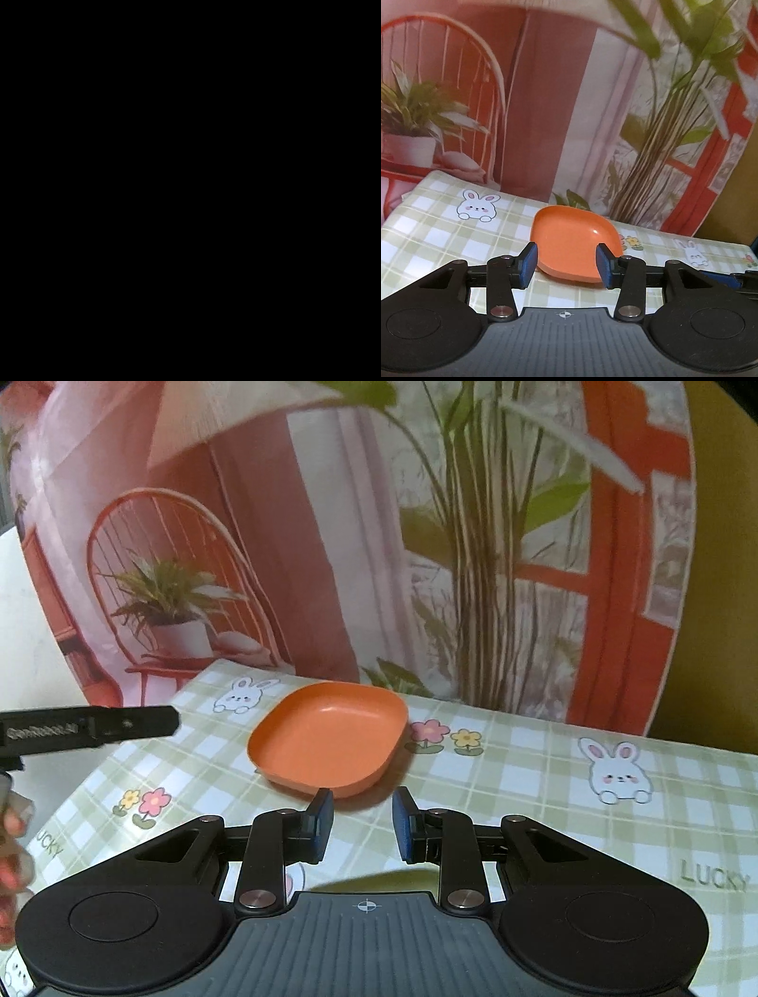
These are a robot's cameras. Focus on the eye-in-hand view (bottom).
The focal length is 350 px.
> The surface at column 604, row 489 and the surface at column 262, row 529: which is further from the camera?
surface at column 262, row 529
> Find the distance between the dish located at column 327, row 739 and the camera. (in inches)
14.7
> Straight-line distance, the surface at column 262, row 529 to the surface at column 413, row 849? (in inches)
16.1
> Which one is more in the foreground, the surface at column 456, row 623 or the surface at column 230, row 806?
surface at column 230, row 806
